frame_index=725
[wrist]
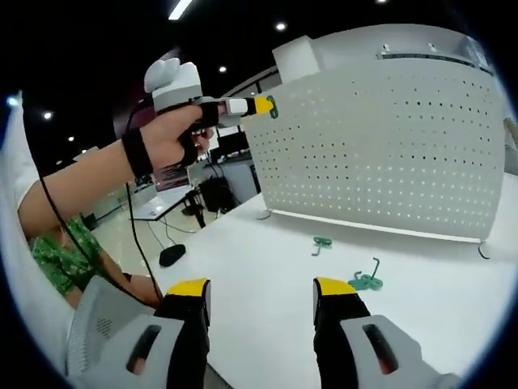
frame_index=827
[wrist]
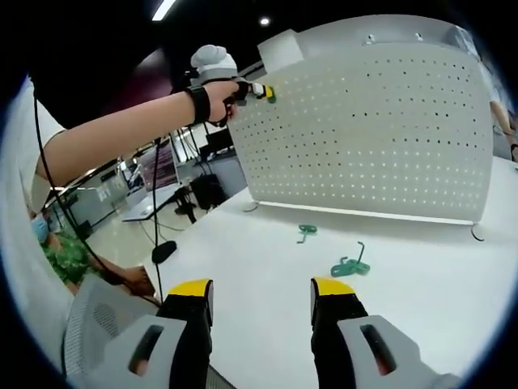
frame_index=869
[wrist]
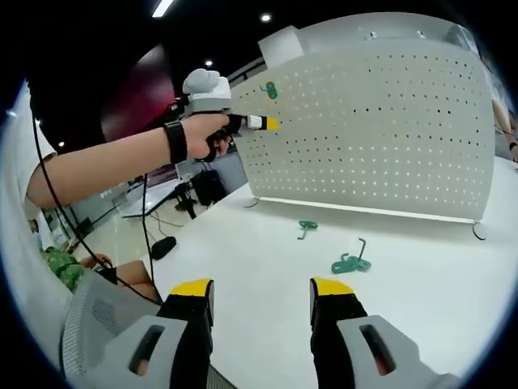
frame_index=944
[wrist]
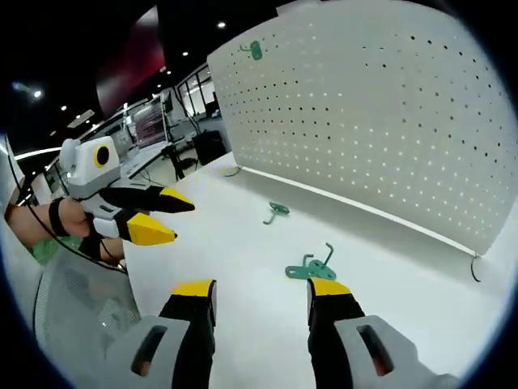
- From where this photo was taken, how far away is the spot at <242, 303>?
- 0.200 metres
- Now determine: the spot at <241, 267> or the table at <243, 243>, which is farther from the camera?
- the table at <243, 243>
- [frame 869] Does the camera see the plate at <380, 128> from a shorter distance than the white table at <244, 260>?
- yes
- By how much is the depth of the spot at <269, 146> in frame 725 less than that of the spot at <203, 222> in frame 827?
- 0.130 metres
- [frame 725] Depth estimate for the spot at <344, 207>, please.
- 0.388 metres
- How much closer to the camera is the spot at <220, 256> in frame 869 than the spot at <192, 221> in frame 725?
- 2.367 metres
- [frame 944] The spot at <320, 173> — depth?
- 0.329 metres
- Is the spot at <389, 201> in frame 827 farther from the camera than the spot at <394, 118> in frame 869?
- yes
